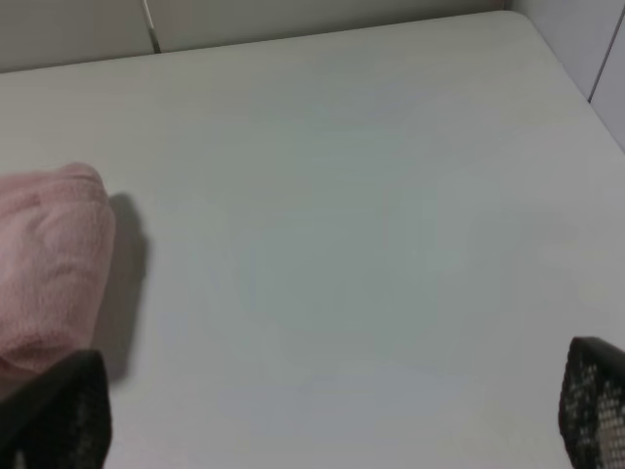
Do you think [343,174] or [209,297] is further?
[343,174]

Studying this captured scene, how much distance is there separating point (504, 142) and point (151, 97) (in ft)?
1.123

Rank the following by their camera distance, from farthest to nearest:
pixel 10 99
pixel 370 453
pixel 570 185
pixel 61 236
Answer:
pixel 10 99 → pixel 570 185 → pixel 61 236 → pixel 370 453

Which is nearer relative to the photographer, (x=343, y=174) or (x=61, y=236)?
(x=61, y=236)

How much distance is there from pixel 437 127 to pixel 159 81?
11.22 inches

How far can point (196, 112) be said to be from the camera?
1.906 feet

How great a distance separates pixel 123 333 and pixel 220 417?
3.87 inches

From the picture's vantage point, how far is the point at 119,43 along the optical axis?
62.7 centimetres

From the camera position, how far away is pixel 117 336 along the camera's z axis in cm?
42.5

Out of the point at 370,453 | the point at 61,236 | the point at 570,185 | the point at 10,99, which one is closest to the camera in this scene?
the point at 370,453

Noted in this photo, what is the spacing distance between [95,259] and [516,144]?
0.367 m

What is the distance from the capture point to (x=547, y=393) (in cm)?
38.2

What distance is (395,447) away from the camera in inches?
14.42

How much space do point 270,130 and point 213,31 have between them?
15.2 centimetres

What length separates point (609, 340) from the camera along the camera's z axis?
0.405 m

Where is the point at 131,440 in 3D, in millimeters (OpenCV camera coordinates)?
(-116, 129, 379)

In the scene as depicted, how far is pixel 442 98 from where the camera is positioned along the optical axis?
1.914 feet

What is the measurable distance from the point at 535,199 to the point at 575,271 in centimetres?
7.5

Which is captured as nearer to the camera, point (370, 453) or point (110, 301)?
point (370, 453)

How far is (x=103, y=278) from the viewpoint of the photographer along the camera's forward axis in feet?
1.394

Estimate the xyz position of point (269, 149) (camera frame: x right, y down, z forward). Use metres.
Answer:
(-0.042, -0.079, 0.545)

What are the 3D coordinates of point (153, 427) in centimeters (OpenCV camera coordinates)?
(-10.3, 12.3, 38.3)

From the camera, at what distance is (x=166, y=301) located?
442 mm
